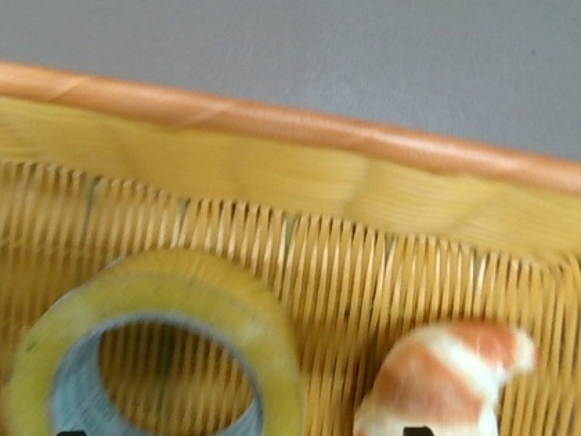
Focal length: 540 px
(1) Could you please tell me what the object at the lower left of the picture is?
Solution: A roll of tape
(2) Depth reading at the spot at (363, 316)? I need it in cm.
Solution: 23.4
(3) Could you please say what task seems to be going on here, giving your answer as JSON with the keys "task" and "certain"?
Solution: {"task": "picking up or placing items in a woven basket", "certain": false}
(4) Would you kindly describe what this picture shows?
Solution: A slightly blurry close-up shows a woven basket with a wooden rim on a grey surface, holding a yellowish roll of tape and a curved brown-and-cream object that looks like a small croissant.
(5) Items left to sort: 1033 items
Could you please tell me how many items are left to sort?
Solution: 1033 items
